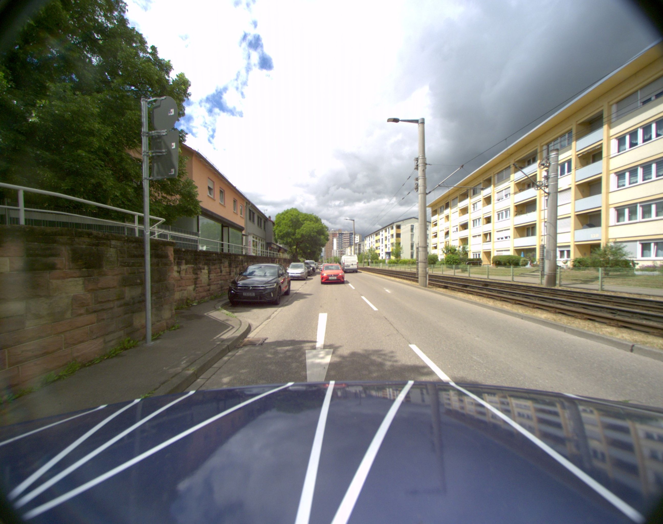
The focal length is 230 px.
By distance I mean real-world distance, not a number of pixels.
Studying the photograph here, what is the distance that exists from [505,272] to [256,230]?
89.6 feet

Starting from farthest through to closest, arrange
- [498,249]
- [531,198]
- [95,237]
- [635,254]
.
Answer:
[498,249]
[531,198]
[635,254]
[95,237]

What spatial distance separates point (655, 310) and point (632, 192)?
14948 millimetres

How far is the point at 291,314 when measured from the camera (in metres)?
7.77

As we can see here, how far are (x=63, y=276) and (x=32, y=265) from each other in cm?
33

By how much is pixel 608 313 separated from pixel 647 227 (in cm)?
1601

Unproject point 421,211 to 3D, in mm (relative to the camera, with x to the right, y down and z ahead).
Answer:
(5015, -2979, 13101)

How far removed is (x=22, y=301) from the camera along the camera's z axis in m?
2.51

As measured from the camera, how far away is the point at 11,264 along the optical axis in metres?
2.44

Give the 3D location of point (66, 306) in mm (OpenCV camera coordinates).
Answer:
(-3384, 532, 2962)

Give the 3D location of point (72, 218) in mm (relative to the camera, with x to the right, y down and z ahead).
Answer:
(-8100, -1431, 7250)

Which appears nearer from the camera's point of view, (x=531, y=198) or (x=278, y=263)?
(x=278, y=263)

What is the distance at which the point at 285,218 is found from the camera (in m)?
31.9

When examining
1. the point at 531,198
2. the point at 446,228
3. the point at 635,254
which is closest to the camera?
the point at 635,254

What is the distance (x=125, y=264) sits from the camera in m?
3.78

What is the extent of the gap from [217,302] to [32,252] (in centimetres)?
675

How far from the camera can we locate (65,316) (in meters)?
2.93

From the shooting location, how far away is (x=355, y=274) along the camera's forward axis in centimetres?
2942

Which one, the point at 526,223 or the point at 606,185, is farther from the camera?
the point at 526,223

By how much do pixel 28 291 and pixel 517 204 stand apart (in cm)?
3661

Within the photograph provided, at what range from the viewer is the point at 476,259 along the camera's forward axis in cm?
3478

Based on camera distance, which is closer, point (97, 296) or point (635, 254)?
point (97, 296)

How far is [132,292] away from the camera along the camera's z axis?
12.8ft
